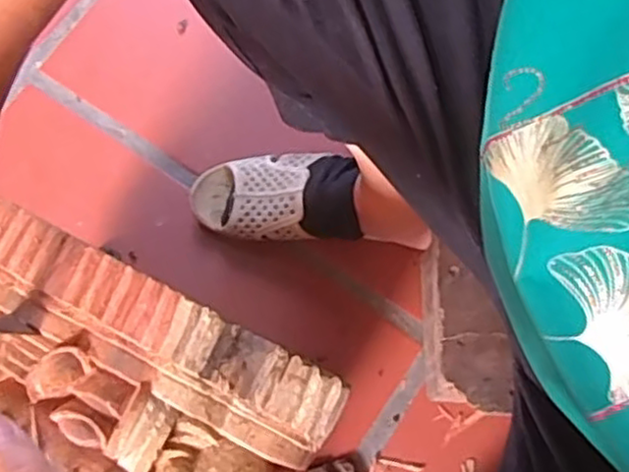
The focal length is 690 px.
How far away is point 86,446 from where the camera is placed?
42.6 cm

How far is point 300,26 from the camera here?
377 mm

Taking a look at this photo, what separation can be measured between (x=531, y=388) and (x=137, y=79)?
0.508m

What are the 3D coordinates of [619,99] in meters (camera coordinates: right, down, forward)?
(0.099, -0.045, 0.239)

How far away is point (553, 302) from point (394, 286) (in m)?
0.364

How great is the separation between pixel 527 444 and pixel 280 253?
330 mm

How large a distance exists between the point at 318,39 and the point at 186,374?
0.220 metres

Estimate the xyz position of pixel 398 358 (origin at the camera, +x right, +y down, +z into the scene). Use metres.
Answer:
(0.077, 0.114, 0.657)

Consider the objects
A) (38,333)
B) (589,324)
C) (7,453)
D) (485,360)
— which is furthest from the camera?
(485,360)

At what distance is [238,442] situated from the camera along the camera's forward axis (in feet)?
1.443

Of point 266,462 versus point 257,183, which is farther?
point 257,183

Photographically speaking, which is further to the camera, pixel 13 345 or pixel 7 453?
pixel 13 345

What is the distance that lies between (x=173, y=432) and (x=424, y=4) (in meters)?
0.297

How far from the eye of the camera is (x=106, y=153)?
2.328 feet

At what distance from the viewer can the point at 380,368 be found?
25.79 inches

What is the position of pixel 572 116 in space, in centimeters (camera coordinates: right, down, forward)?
(9.2, -4.3, 26.1)

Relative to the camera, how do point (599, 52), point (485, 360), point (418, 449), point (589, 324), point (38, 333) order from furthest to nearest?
1. point (418, 449)
2. point (485, 360)
3. point (38, 333)
4. point (589, 324)
5. point (599, 52)

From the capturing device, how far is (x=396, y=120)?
417 millimetres

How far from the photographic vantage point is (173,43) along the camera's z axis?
748 millimetres

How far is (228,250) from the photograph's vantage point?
688 mm

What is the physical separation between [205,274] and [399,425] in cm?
23.1

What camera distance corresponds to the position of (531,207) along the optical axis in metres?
0.295
